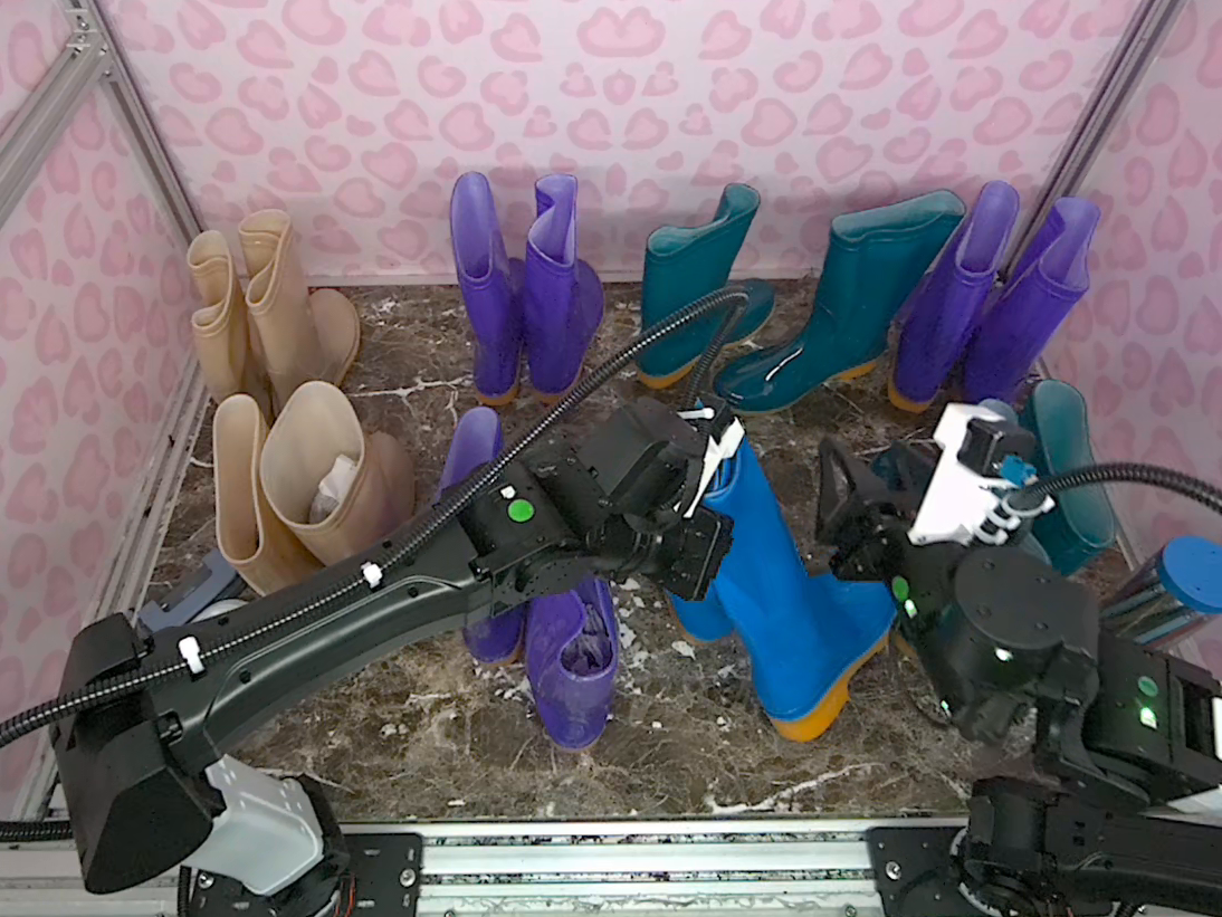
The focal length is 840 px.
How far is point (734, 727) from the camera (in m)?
0.84
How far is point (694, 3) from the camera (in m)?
0.96
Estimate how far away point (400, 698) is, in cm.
85.8
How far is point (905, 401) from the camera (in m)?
1.07
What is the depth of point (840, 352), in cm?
103.8
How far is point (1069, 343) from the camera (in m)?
1.16
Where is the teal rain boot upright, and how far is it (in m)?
(881, 252), 0.912 m
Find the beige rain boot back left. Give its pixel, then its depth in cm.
(209, 256), 90.1 cm
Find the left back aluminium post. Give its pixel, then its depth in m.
(160, 221), 1.134 m
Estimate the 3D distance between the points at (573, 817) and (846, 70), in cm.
88.6
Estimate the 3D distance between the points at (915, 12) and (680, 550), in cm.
71.8
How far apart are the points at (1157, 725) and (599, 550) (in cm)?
32.5
